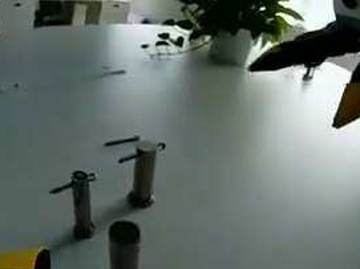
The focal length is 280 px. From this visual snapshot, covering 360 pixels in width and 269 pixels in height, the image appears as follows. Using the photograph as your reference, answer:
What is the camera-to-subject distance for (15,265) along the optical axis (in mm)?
82

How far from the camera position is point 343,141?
0.526 meters

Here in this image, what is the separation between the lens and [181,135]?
0.416 meters

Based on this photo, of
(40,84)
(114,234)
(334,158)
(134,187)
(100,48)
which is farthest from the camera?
(100,48)

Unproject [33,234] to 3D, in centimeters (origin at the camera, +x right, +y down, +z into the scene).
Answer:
(-12.9, 8.6, 21.2)

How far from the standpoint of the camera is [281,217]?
29.1 centimetres

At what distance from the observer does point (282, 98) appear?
0.691 meters

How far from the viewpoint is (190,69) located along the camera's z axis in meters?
0.747

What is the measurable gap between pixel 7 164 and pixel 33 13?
2831 mm

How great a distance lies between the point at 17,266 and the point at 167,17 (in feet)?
12.051

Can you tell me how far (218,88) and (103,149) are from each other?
378mm

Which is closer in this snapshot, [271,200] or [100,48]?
[271,200]

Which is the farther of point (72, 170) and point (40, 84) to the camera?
point (40, 84)

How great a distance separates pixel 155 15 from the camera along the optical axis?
11.634 ft

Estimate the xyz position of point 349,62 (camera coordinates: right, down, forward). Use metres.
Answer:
(1.471, -0.632, 2.083)

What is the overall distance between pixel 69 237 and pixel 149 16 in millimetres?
3812

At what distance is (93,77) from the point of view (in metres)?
0.564
